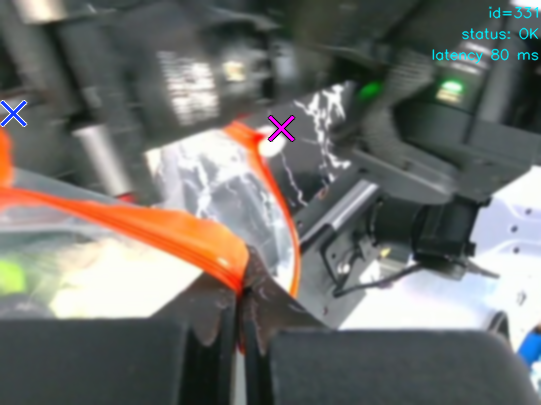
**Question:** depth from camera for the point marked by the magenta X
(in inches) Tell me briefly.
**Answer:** About 16.5in from the camera.

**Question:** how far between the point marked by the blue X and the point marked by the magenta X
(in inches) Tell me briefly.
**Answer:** Around 11.9in, point to point.

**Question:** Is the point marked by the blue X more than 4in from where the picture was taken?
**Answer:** yep

